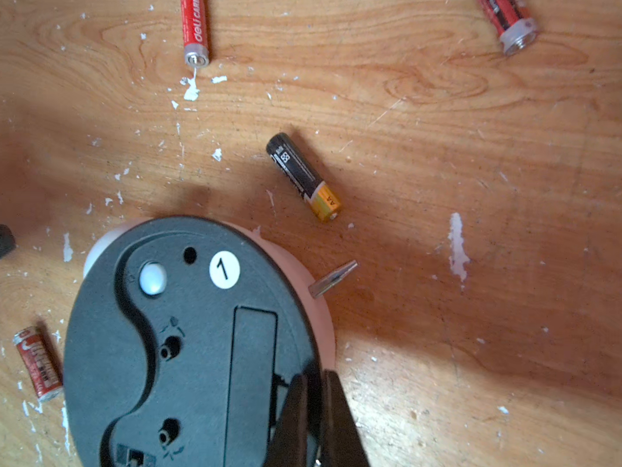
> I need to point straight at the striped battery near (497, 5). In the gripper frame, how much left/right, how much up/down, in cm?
It's 7.5 centimeters to the right and 10.8 centimeters up in the gripper's frame.
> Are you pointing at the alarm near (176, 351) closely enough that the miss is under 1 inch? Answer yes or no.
No
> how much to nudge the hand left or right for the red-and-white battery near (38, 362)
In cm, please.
Close to 19.1 centimeters to the left.
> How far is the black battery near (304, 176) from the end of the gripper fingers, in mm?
About 87 millimeters from the black battery near (304, 176).
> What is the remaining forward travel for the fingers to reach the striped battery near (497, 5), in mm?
I'd say 87 millimeters.
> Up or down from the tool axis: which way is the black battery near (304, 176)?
In gripper coordinates, the vertical direction toward the black battery near (304, 176) is up.
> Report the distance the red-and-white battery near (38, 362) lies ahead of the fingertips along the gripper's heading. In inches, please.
Approximately 3.0 inches.
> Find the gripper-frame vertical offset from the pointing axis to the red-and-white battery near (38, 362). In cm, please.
Move 8.3 centimeters down.
